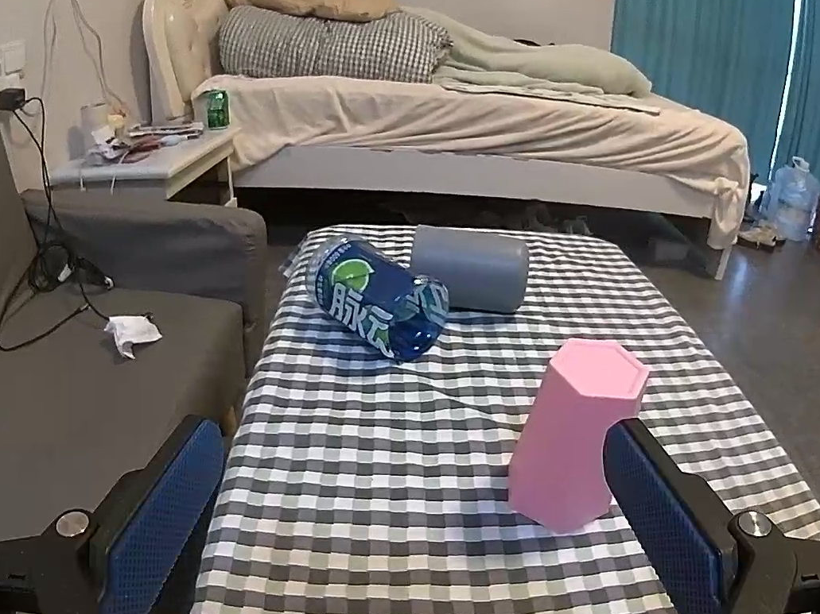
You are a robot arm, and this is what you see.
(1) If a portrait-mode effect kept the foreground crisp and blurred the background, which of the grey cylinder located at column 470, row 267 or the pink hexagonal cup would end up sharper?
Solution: The pink hexagonal cup.
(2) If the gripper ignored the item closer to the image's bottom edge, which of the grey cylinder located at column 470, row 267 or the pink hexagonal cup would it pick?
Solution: The grey cylinder.
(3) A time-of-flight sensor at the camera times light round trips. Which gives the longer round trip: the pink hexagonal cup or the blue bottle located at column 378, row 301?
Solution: The blue bottle.
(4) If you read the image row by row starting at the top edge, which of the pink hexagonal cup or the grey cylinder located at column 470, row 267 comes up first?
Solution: The grey cylinder.
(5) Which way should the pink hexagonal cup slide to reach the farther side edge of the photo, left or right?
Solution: Left.
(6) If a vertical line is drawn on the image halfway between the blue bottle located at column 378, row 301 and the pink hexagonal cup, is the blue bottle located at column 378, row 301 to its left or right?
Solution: Left.
